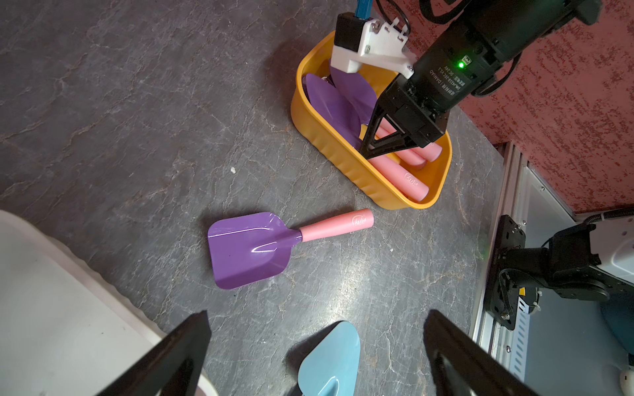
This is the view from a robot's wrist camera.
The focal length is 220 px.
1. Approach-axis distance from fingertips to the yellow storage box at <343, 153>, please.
Approximately 21.4 cm.
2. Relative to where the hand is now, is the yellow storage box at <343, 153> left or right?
Right.
